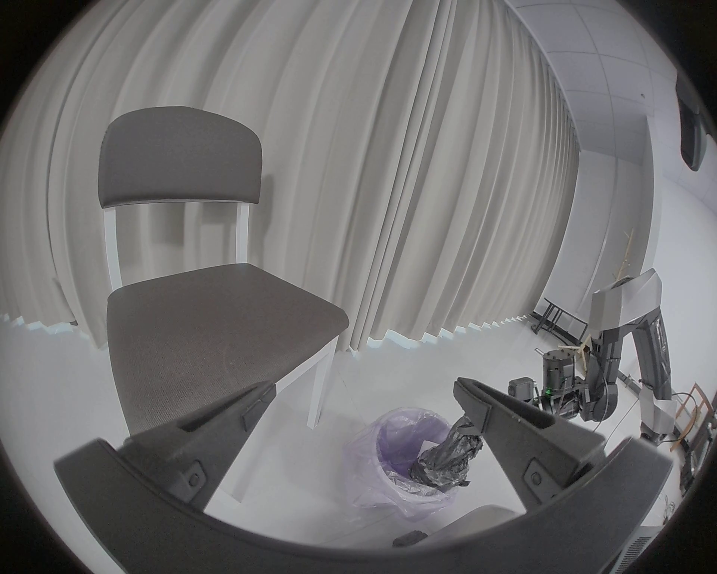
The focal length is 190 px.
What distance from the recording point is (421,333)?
1.10 metres

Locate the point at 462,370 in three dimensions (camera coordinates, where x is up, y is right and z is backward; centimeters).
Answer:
(-46.4, 60.0, -96.9)

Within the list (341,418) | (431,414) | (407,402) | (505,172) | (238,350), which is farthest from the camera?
(505,172)

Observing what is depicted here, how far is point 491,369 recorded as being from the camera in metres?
1.03

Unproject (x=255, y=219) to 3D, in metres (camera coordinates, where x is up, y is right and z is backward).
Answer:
(0.237, -0.345, -0.594)

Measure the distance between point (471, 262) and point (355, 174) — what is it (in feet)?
3.08

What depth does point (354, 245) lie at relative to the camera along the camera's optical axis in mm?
741

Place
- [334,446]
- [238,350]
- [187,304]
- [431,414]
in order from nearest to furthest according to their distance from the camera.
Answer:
[238,350], [187,304], [431,414], [334,446]

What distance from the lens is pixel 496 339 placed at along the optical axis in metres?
1.44

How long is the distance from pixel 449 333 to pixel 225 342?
1.45 m

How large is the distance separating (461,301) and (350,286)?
0.84 metres

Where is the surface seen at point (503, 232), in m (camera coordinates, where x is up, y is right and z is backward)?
(0.389, 1.011, -1.107)

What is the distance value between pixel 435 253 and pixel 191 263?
1043 mm

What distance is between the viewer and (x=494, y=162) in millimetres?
796

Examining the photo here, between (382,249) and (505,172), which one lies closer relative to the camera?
(382,249)

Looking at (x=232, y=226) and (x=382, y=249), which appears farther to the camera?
(x=382, y=249)

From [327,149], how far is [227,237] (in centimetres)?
44.7

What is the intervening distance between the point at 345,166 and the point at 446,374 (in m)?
1.05

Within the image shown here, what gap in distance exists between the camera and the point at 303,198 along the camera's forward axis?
58.9 centimetres

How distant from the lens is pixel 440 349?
1.13 m

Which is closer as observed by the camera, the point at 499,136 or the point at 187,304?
the point at 187,304

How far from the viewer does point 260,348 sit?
22.9 cm

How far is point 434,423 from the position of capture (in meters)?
0.41
